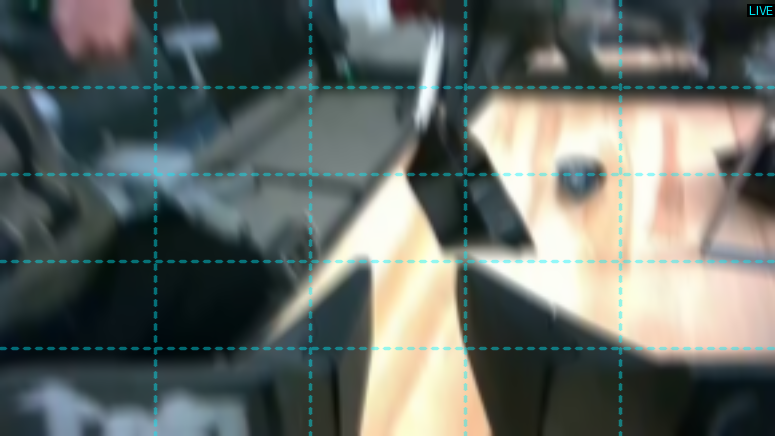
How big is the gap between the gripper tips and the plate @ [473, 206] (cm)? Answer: around 10.0 cm
